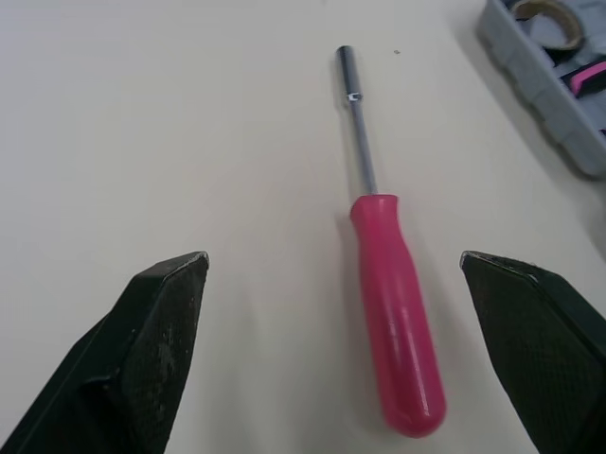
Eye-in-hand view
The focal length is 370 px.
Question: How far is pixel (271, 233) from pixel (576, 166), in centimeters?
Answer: I'd say 15.1 centimeters.

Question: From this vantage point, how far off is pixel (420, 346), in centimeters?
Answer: About 12.5 centimeters.

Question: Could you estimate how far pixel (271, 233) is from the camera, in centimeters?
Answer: Close to 15.3 centimeters.

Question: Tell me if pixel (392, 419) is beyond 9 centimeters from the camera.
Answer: yes

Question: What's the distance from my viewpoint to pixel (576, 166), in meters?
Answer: About 0.179 meters from the camera.

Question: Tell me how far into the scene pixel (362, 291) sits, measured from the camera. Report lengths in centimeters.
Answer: Roughly 14.1 centimeters from the viewpoint.

